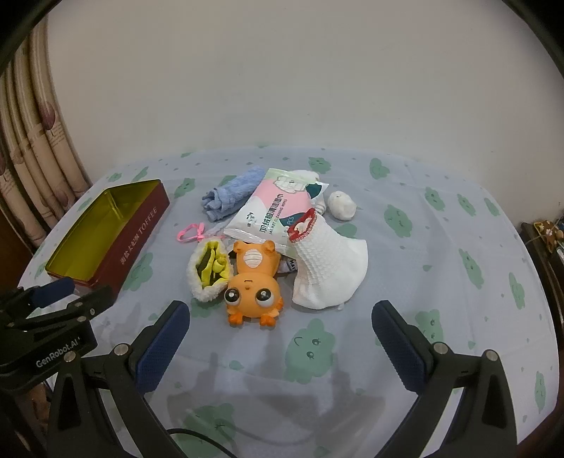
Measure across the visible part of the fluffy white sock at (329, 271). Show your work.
True size ~ 7.9 cm
Endpoints: (326, 223), (332, 305)
Size in the image = sqrt((332 - 326)**2 + (305 - 223)**2) = 82 px
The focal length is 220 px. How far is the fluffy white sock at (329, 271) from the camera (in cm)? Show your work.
Distance = focal length * true size / size in the image = 220 * 7.9 / 82 = 21.2 cm
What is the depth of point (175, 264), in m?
0.268
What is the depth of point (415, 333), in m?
0.071
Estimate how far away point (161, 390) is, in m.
0.151
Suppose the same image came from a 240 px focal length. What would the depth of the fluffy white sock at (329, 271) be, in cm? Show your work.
Distance = focal length * true size / size in the image = 240 * 7.9 / 82 = 23.1 cm
